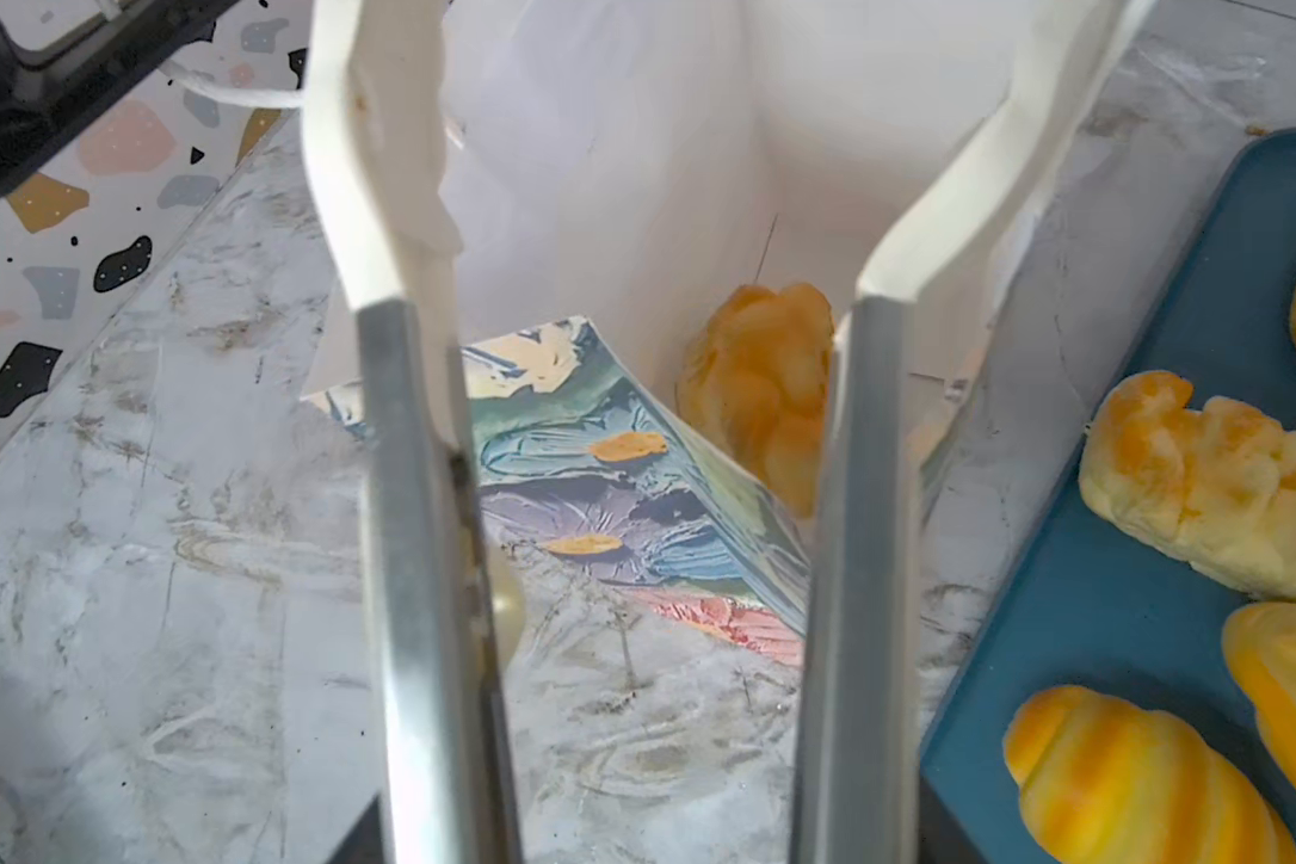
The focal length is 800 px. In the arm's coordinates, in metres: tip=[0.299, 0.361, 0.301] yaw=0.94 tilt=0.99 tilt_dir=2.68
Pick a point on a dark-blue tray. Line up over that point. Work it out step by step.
Dark-blue tray: pixel (1105, 617)
Spot straight below the gripper: (645, 789)
Offset right in the picture ≈ 0.124 m
Offset up in the picture ≈ 0.059 m
Picture right, in the arm's axes = (cos(yaw), sin(yaw)) = (cos(0.94), sin(0.94)) = (0.590, 0.808)
Picture up, in the arm's axes = (-sin(yaw), cos(yaw)) = (-0.808, 0.590)
Move = offset right × picture right + offset up × picture up = 0.124 × (0.590, 0.808) + 0.059 × (-0.808, 0.590) = (0.025, 0.135) m
Goal = tip + move = (0.299, 0.361) + (0.025, 0.135) = (0.324, 0.496) m
Length of the move = √(0.025² + 0.135²) = 0.137 m
Already lined up (within 0.02 m)? 0.137 ≥ 0.02, so no
